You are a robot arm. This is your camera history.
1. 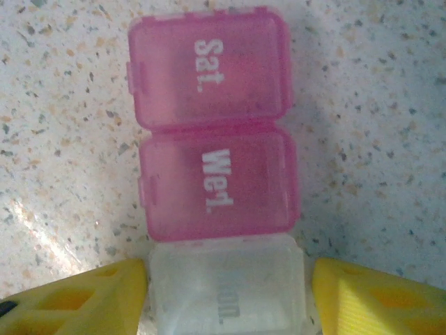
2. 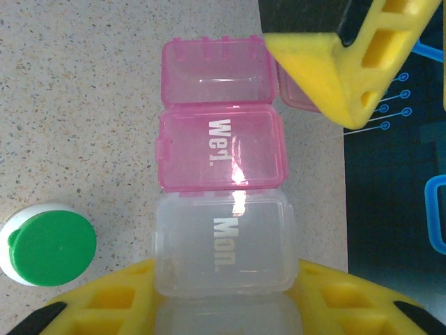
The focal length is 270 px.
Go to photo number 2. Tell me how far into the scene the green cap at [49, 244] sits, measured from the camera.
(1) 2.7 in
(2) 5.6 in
(2)
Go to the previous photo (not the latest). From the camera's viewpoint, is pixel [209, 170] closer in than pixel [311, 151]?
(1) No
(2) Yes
(2)
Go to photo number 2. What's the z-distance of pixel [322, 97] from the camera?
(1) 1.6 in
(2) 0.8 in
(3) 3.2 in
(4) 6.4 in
(3)
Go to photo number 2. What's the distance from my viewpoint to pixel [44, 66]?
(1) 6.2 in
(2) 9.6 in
(2)
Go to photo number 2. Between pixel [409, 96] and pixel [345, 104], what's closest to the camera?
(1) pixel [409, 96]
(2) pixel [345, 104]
(2)
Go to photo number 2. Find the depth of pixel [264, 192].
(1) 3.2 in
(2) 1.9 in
(1)
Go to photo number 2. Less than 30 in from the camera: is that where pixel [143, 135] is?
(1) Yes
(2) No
(1)
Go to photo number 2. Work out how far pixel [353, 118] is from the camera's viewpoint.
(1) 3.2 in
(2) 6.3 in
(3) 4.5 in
(1)
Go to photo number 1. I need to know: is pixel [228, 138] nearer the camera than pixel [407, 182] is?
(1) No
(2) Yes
(2)
